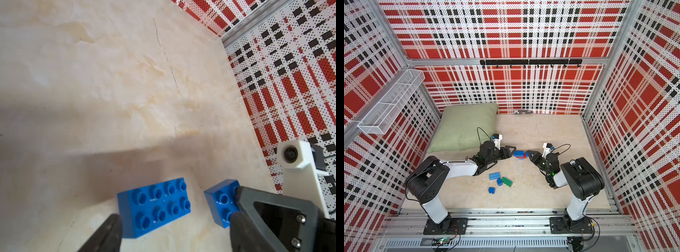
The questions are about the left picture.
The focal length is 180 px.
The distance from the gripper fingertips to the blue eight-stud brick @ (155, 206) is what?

Approximately 54 millimetres.

